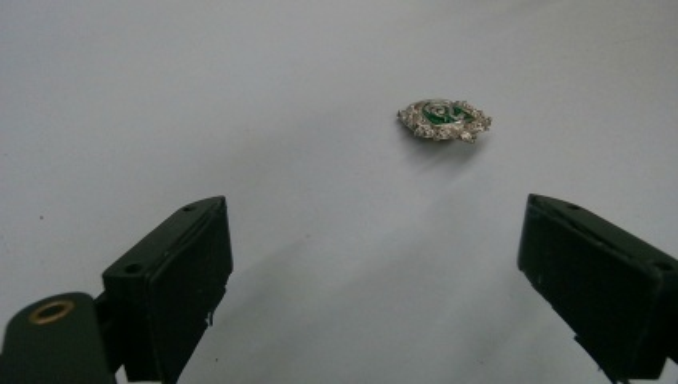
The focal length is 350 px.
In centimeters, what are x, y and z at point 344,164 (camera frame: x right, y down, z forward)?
(0.3, -1.1, 14.3)

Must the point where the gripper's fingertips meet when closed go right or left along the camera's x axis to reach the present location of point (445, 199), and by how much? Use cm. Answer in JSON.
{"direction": "right", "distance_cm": 3.1}

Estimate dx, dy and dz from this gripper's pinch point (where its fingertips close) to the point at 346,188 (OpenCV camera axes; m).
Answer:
(-0.007, -0.008, 0.024)

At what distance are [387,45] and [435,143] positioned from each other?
6.8 centimetres

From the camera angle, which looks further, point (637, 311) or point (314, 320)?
point (314, 320)

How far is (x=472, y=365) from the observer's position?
0.104 m

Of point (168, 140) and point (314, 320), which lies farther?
point (168, 140)

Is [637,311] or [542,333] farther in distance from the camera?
[542,333]

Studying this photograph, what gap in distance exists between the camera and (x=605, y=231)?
0.070 meters

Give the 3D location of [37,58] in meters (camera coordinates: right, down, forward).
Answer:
(-0.152, -0.067, 0.174)

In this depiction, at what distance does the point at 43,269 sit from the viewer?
0.117 meters

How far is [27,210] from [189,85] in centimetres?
8.2

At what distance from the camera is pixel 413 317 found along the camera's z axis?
0.112 meters

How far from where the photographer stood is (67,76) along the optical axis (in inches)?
6.60

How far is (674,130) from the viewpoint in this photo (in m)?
0.155

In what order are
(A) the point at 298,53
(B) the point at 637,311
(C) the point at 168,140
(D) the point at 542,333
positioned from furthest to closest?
(A) the point at 298,53, (C) the point at 168,140, (D) the point at 542,333, (B) the point at 637,311

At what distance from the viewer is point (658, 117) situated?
159mm

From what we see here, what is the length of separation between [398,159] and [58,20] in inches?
8.03

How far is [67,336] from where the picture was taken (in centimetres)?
5.3

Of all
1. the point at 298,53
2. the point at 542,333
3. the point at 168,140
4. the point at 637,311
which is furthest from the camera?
the point at 298,53

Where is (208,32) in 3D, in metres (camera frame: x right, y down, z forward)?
(-0.070, -0.086, 0.187)

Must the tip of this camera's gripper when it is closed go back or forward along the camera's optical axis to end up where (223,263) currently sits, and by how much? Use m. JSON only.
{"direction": "back", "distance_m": 0.026}

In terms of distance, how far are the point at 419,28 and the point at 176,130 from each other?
0.140 m

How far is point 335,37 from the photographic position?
0.187m

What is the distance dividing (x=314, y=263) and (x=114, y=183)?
8.6 centimetres

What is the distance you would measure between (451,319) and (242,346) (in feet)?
0.219

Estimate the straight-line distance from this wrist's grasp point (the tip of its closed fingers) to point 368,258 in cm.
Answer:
1.9
